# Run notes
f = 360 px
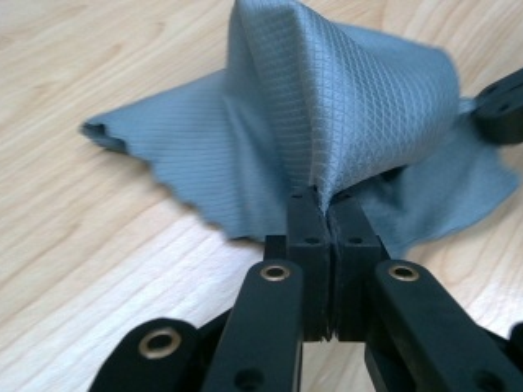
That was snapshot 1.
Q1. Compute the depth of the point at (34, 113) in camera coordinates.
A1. 19.4 centimetres

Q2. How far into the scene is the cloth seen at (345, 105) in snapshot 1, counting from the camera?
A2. 9.7 centimetres

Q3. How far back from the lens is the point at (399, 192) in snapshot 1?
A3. 14.4 centimetres

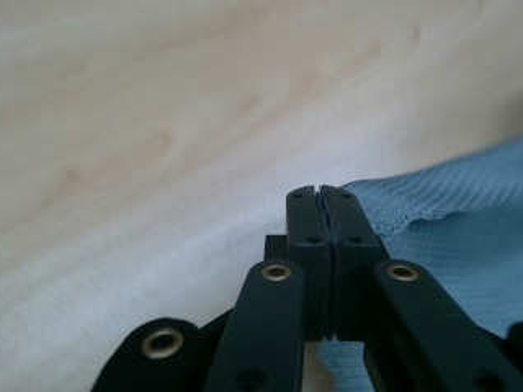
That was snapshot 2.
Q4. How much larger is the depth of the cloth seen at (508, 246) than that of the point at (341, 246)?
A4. 5.9 centimetres

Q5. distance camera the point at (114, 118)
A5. 17.4 centimetres

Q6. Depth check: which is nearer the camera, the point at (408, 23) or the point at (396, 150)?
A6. the point at (396, 150)

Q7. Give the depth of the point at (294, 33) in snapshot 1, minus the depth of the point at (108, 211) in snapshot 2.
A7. -4.8 centimetres

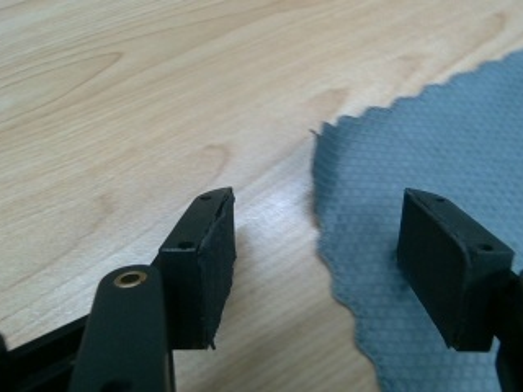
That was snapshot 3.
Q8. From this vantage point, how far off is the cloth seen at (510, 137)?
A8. 12.2 centimetres

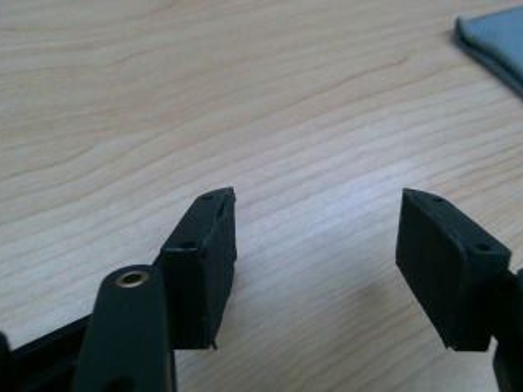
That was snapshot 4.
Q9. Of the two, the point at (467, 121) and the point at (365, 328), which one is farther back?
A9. the point at (467, 121)

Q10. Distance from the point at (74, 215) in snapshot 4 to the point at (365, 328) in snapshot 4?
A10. 10.1 centimetres

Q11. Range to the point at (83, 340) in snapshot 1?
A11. 12.8 centimetres

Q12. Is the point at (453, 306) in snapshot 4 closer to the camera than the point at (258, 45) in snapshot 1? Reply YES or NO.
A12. YES

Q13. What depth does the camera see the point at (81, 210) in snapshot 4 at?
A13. 12.3 centimetres

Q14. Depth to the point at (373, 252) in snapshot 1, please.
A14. 7.7 centimetres

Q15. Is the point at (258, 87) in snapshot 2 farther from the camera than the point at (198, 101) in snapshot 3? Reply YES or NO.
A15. YES

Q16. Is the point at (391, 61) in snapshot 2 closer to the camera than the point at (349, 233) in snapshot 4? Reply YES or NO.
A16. NO

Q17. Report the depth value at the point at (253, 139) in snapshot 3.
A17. 12.8 centimetres

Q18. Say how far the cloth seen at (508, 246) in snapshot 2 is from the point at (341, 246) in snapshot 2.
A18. 10.3 centimetres

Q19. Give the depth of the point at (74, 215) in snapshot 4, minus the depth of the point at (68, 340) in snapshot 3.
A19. 5.7 centimetres

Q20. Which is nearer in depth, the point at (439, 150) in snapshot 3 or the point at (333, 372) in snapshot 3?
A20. the point at (333, 372) in snapshot 3

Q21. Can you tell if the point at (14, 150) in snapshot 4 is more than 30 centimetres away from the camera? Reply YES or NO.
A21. NO

